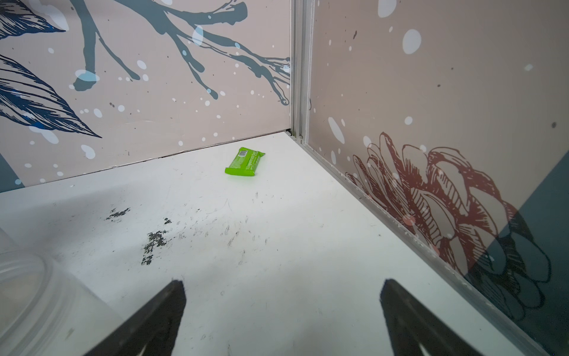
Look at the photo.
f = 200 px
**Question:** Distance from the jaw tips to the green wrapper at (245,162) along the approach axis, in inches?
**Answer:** 10.9

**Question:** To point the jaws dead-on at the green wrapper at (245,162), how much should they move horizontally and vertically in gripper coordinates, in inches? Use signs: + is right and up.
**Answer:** [-2.8, -2.2]

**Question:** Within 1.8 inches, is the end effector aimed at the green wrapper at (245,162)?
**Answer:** No

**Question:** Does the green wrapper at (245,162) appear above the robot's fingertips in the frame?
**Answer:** Yes

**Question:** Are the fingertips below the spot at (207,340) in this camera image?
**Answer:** No

